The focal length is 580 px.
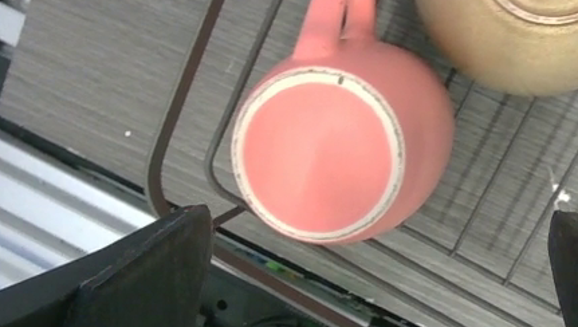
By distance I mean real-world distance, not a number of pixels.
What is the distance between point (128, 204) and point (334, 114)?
0.216 meters

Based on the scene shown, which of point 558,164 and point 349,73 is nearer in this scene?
point 349,73

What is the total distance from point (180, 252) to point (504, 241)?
0.210m

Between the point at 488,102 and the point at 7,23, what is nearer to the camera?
the point at 488,102

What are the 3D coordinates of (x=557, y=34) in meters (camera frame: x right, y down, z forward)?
(0.098, -0.047, 0.198)

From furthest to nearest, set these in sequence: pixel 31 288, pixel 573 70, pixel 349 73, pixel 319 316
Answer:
pixel 319 316 → pixel 573 70 → pixel 349 73 → pixel 31 288

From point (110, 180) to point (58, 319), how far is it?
0.292 metres

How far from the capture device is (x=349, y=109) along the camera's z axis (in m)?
0.180

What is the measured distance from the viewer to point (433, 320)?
31.1 centimetres

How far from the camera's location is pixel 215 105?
1.106 ft

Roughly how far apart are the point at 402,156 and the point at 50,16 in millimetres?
268

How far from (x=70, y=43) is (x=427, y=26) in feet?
0.722

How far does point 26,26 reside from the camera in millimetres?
371

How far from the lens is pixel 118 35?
351 millimetres

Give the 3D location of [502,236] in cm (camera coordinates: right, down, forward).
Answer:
(11.3, 3.9, 29.3)

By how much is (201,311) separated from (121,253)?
0.791 ft

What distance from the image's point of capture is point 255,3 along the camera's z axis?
0.321 metres

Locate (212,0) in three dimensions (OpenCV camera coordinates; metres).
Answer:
(-0.040, -0.089, 0.326)

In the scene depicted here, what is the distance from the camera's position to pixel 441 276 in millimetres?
306

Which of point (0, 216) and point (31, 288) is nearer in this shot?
point (31, 288)

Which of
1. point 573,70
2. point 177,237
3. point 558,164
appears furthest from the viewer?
point 558,164

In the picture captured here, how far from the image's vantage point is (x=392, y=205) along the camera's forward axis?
18.4 cm

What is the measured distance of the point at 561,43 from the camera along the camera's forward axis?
200 mm
